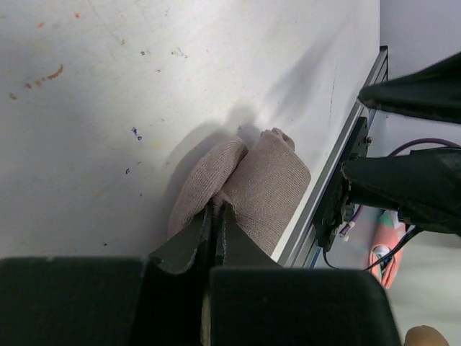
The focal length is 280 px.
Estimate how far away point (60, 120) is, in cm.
9.4
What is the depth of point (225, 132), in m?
0.167
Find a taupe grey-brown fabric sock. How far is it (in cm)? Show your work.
Location: (210, 173)
Edges: (168, 226), (239, 137)
Span in pixels = √((239 − 168)² + (226 − 137)²) = 114 px
Actual span ≈ 6.0 cm
Depth = focal length × actual span ÷ span in pixels = 280 × 6.0 ÷ 114 = 14.7 cm
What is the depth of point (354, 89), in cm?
38.5
